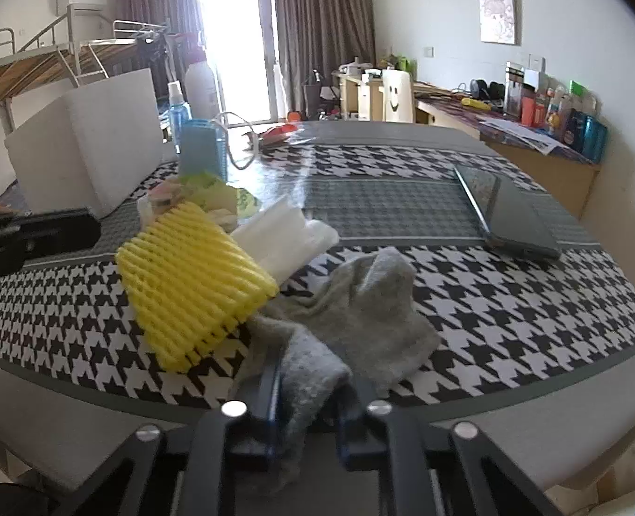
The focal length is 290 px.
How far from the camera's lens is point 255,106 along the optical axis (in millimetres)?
3458

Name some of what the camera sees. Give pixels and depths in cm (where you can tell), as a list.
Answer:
- dark notebook [506,215]: 21.1 cm
- net [197,285]
- white box [90,149]: 22.0 cm
- table [515,318]: 14.3 cm
- white folded cloth [286,238]: 16.4 cm
- grey sock [352,318]: 13.8 cm

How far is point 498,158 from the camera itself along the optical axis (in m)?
0.383

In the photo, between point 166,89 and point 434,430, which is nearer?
point 434,430

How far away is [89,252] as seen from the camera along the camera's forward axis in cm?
21.4

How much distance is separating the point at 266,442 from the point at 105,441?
9.9 cm

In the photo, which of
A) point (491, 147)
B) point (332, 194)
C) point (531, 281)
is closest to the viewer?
point (531, 281)

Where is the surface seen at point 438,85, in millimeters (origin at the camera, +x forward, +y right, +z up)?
(1650, 874, 1250)

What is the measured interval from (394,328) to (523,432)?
8.8 cm

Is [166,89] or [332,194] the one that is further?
[166,89]

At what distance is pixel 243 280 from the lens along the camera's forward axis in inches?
5.03

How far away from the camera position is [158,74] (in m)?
2.773

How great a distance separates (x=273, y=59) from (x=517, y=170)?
148.37 inches

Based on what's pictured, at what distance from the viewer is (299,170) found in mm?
312

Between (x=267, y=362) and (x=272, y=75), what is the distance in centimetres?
399.7

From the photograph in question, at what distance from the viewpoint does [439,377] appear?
4.70 inches

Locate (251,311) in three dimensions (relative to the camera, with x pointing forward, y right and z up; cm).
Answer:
(12.4, -2.9, -2.3)

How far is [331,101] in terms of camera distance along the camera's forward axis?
279.8 cm
